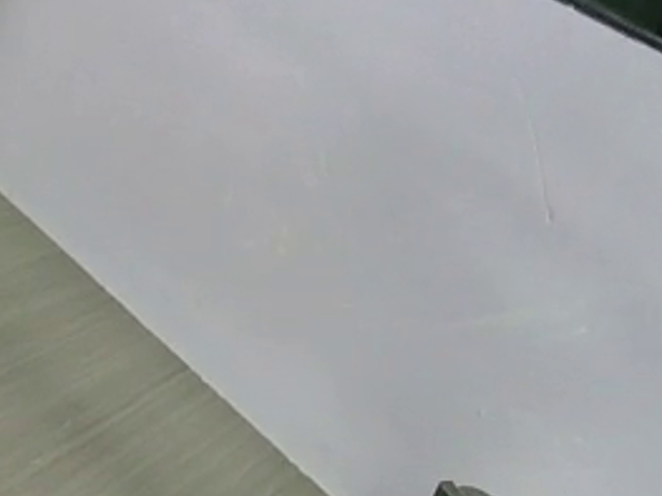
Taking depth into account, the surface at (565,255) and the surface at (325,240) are 21.1 cm apart.
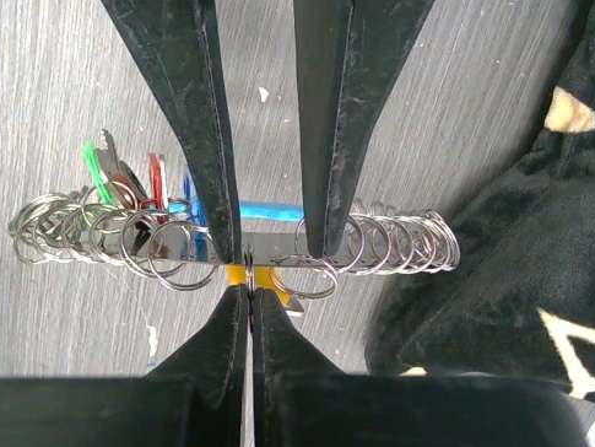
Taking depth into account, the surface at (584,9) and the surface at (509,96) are 8.5 cm apart.
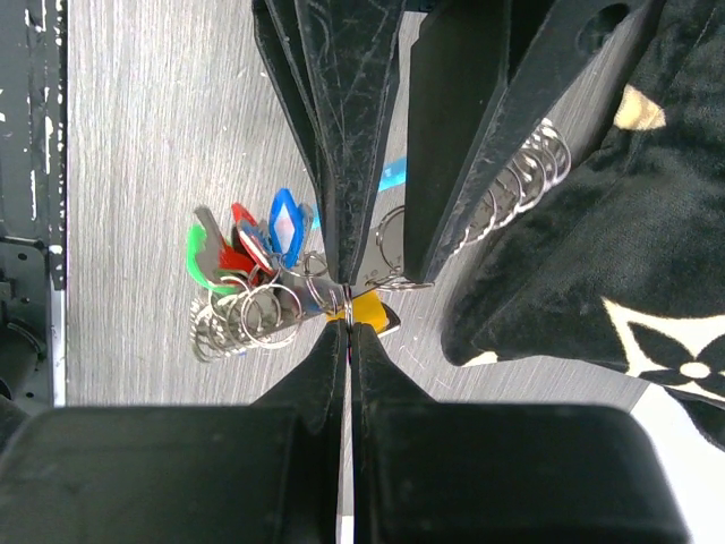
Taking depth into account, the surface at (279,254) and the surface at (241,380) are 32.9 cm apart.
